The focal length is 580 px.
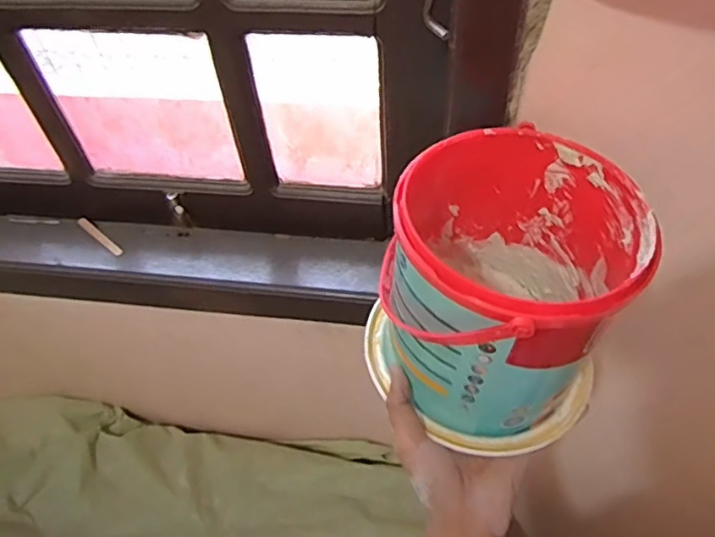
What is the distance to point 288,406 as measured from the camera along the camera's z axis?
942 mm

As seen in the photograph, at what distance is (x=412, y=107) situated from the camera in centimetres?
54.9

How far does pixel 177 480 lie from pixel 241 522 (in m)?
0.123

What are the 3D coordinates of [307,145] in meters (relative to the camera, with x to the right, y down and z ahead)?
(-0.053, -0.132, 0.619)

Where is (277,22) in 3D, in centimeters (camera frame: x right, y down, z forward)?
(-7.0, -21.4, 50.4)

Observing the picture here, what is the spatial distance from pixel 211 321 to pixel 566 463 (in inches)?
23.19

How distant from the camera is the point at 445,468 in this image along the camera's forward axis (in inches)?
15.81

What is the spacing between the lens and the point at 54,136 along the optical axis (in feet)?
2.169

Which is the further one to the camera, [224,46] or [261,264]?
[261,264]

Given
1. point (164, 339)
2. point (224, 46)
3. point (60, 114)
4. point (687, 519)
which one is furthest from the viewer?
point (687, 519)

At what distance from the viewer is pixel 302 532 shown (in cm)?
86.1

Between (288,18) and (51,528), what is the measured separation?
78.5cm

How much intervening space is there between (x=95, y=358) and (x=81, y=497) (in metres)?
0.220

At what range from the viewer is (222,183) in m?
0.677

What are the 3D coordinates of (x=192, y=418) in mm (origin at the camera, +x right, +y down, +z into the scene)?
(-288, 262, 1010)

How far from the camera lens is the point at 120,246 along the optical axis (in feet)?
2.351

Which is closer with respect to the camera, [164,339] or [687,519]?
[164,339]

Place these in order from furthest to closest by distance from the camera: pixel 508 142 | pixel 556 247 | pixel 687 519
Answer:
pixel 687 519
pixel 556 247
pixel 508 142

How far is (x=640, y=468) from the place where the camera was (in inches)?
34.66

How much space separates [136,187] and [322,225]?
0.229 metres

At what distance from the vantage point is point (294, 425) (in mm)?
966

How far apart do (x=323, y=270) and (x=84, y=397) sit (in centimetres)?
58.7

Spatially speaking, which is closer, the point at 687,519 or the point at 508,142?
the point at 508,142
